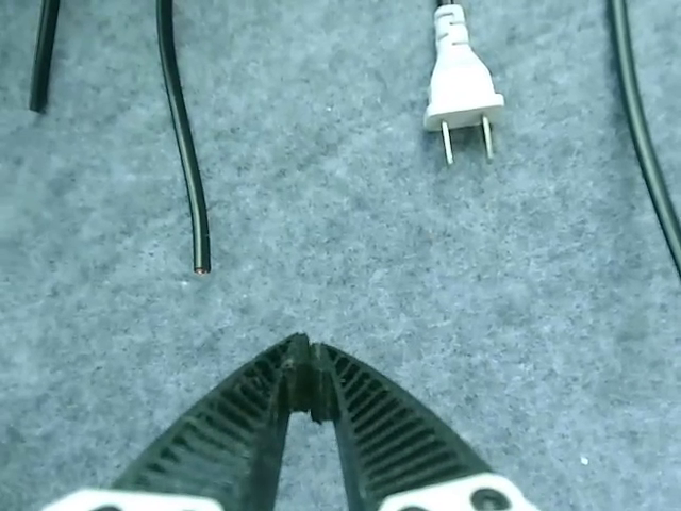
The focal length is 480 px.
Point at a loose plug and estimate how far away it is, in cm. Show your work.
Location: (463, 87)
Opposite edges: (430, 80), (494, 86)
Size in pixels = sqrt((494 - 430)**2 + (86 - 80)**2) = 64 px
True size ~ 2.0 cm
Depth = focal length * true size / size in pixels = 480 * 2.0 / 64 = 15.0 cm
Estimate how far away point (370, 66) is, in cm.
16.6
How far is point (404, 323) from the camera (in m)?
0.158
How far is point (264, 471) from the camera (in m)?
0.087
